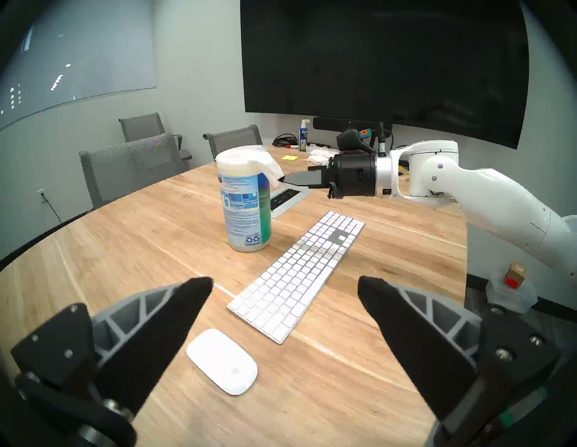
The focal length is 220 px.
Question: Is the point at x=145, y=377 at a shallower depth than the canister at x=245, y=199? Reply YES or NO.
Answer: YES

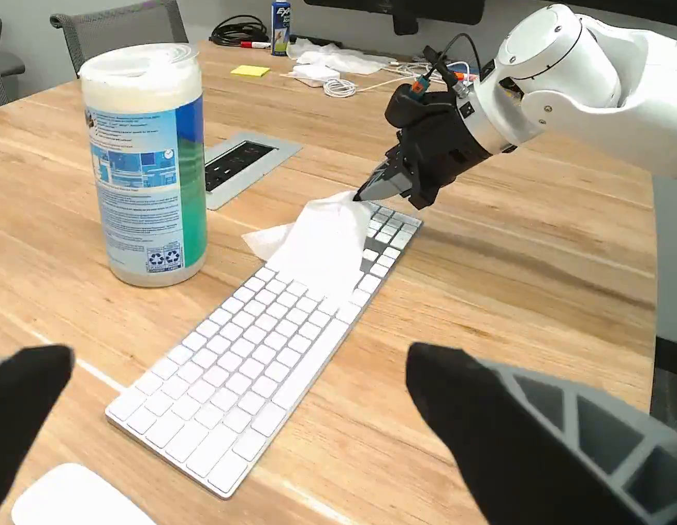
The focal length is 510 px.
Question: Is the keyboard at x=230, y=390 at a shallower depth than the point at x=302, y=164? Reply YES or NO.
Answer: YES

